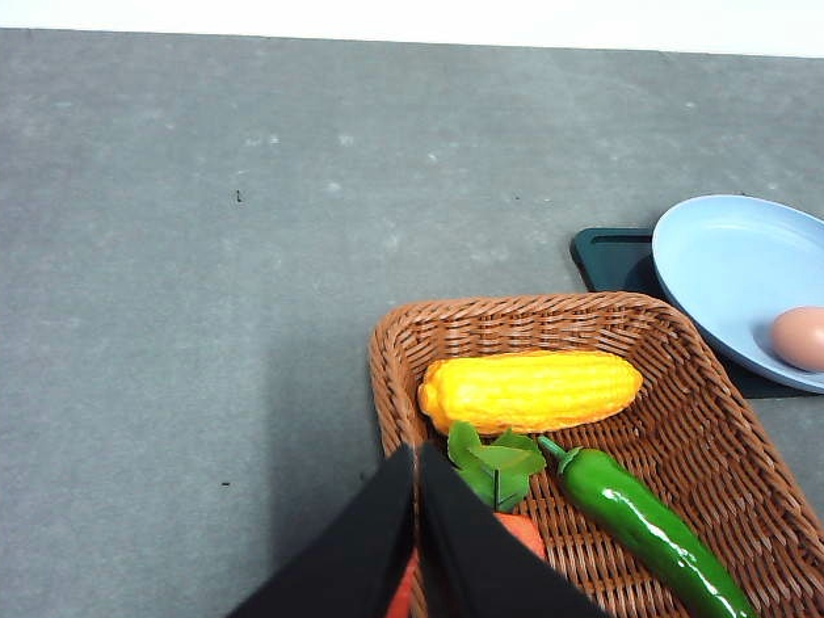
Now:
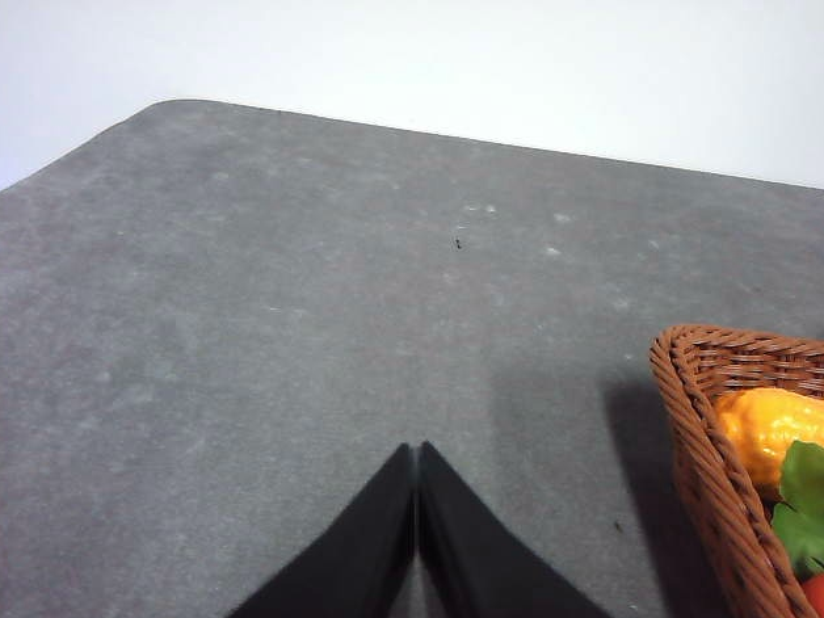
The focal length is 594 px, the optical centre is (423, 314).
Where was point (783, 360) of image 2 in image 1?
[486, 319]
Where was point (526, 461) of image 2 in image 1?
[293, 434]
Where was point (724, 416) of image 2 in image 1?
[427, 388]
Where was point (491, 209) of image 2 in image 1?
[274, 139]
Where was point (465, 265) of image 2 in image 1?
[245, 224]
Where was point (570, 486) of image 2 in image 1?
[328, 449]
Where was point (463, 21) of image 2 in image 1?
out of view
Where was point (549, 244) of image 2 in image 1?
[330, 178]
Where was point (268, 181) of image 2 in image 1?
[24, 147]
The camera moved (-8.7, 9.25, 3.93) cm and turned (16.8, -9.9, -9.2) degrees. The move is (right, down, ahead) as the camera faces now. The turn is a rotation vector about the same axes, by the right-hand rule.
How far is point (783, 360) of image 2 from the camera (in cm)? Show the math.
In image 1: (486, 319)
Lens distortion: small
Without the rotation = (486, 319) rotated by (-16.8, 9.9, 9.2) degrees = (583, 522)
Disparity in x = 583 - 783 = -200 px
Pixels from centre = 583 - 423 = 160 px
Depth = (focal length * move right - pixels from centre * move ahead) / disparity = (594 * (-8.7) - 160 * 3.93) / (-200) = (-5167.8 - 628.8) / (-200) = -5796.6 / (-200) = 29.0 cm
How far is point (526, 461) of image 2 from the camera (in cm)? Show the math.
In image 1: (293, 434)
Lens distortion: small
Without the rotation = (293, 434) rotated by (-16.8, 9.9, 9.2) degrees = (356, 609)
Disparity in x = 356 - 526 = -170 px
Pixels from centre = 356 - 423 = -67 px
Depth = (focal length * move right - pixels from centre * move ahead) / disparity = (594 * (-8.7) - (-67) * 3.93) / (-170) = (-5167.8 - (-263.31)) / (-170) = -4904.49 / (-170) = 28.8 cm
